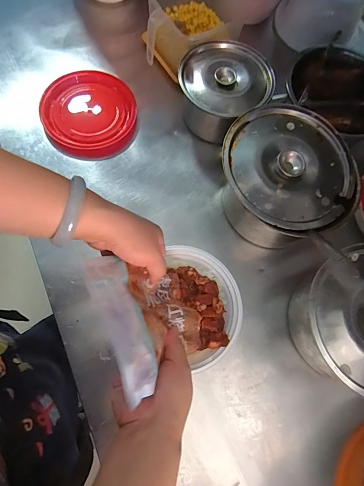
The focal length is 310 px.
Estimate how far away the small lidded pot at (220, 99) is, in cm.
53.9
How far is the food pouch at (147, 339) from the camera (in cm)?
32.4
